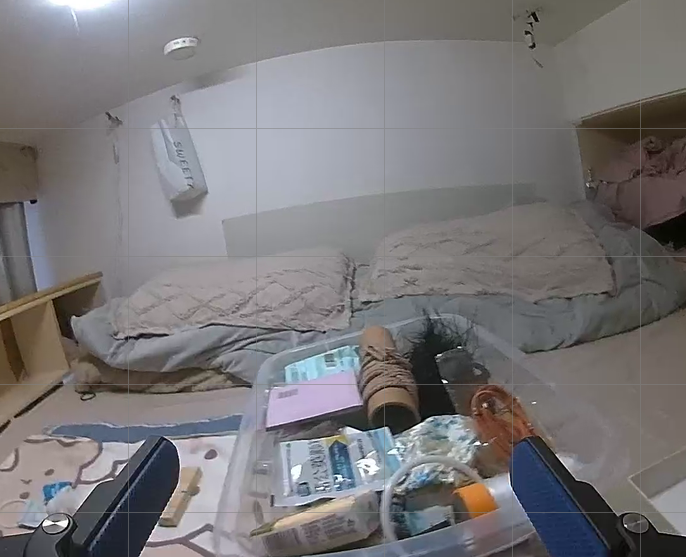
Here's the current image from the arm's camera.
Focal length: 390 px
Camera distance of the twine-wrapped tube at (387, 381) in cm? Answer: 34.4 centimeters
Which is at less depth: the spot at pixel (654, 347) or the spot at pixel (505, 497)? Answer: the spot at pixel (505, 497)
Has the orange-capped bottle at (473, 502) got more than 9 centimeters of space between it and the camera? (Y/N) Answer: Y
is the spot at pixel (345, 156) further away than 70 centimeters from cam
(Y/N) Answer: Y
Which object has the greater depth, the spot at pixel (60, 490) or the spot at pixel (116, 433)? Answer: the spot at pixel (116, 433)
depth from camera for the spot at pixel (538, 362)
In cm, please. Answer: 74.9 centimeters
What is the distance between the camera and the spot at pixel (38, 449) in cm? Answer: 58.5 centimeters
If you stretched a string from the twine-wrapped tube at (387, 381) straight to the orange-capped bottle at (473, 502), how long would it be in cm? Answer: 16.9 centimeters
